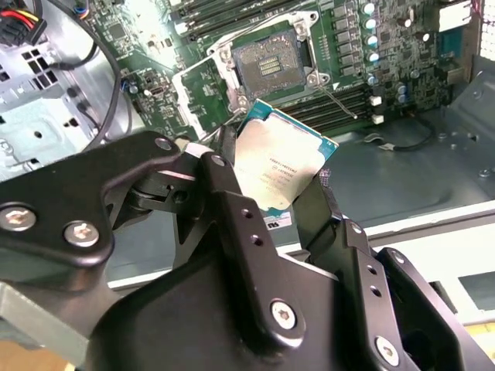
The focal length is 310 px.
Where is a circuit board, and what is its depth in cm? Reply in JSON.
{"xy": [198, 59], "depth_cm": 28.6}
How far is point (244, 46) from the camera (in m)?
0.28
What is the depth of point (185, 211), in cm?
10.9
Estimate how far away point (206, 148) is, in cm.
12.7
